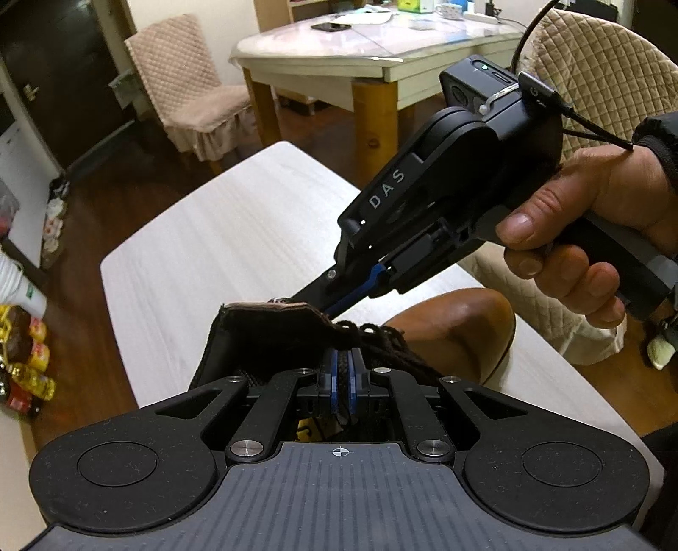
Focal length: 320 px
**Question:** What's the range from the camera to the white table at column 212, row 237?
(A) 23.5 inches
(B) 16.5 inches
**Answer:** B

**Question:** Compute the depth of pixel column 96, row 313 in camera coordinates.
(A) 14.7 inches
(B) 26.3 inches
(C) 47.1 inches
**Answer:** C

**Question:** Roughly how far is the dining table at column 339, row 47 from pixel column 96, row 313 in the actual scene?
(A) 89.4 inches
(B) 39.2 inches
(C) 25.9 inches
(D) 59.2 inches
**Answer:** D

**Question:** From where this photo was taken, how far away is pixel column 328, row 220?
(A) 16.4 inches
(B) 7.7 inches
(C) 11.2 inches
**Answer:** A

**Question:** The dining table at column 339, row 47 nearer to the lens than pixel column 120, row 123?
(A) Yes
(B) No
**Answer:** A

